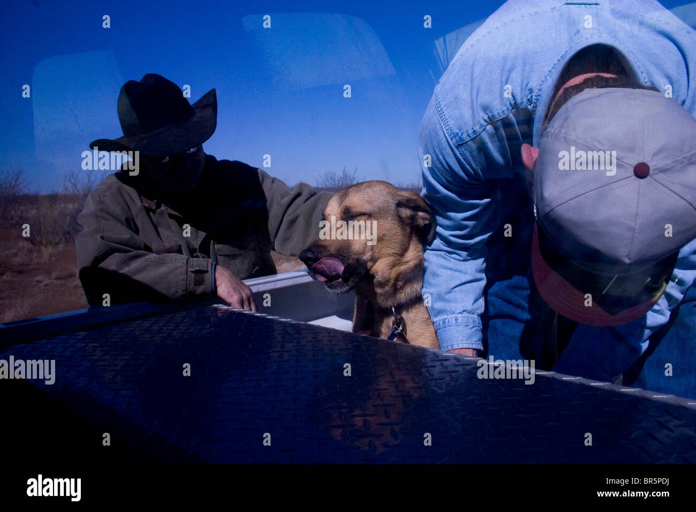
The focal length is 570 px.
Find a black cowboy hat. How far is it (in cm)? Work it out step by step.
Location: (160, 118)
Edge pixels: (90, 143), (216, 113)
Size in the image = sqrt((216 - 90)^2 + (143 - 113)^2) = 130 px
Real size: about 32.6 cm
Distance from the camera = focal length * real size / size in the image = 570 * 32.6 / 130 = 142.9 cm
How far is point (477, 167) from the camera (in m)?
0.988
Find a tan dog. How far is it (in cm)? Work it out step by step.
Location: (377, 257)
Edge pixels: (355, 185), (402, 340)
Size in the image = sqrt((402 - 355)^2 + (340 - 185)^2) = 162 px
Real size: about 39.7 cm
Distance from the camera = focal length * real size / size in the image = 570 * 39.7 / 162 = 139.7 cm
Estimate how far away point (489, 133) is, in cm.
94.1
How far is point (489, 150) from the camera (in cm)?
95.8
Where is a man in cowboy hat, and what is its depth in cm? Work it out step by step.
Location: (183, 210)
Edge pixels: (90, 145), (296, 254)
Size in the image = sqrt((296 - 90)^2 + (254 - 145)^2) = 233 px
Real size: about 60.3 cm
Distance from the camera = focal length * real size / size in the image = 570 * 60.3 / 233 = 147.5 cm
